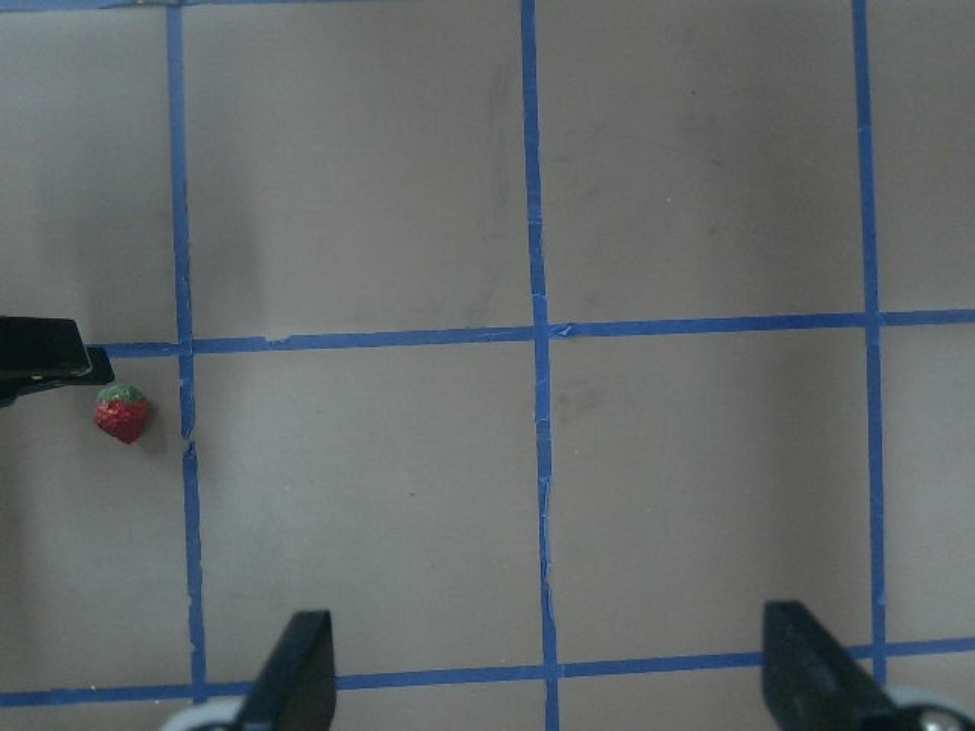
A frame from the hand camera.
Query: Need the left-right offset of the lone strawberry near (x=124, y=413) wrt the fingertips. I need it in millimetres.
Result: left by 250
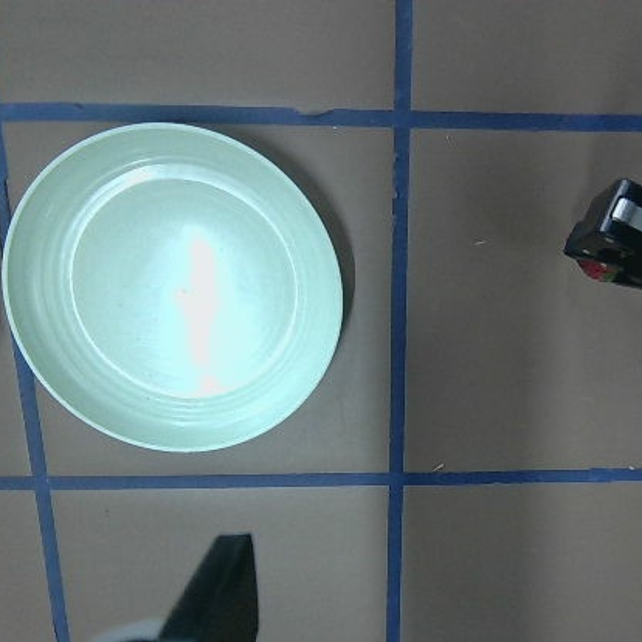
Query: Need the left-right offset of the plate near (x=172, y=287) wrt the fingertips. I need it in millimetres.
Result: left by 171
